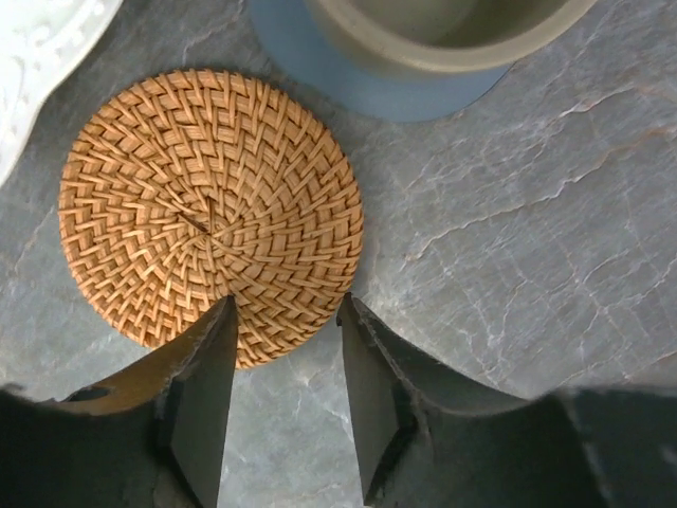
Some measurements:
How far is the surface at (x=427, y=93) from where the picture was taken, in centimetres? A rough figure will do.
Approx. 14 centimetres
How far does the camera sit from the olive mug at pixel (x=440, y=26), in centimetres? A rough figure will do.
Approx. 14 centimetres
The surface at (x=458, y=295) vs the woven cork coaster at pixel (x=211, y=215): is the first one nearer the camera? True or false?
False
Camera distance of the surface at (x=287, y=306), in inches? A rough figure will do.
Approx. 6 inches
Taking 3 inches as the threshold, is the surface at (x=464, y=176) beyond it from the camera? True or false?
True
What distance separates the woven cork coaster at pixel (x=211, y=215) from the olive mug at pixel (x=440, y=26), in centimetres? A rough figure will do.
Approx. 9 centimetres
